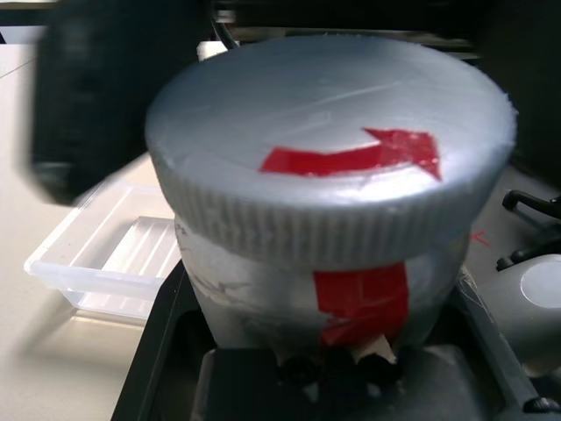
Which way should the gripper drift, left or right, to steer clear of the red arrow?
Left
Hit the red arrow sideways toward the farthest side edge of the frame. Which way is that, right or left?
Left
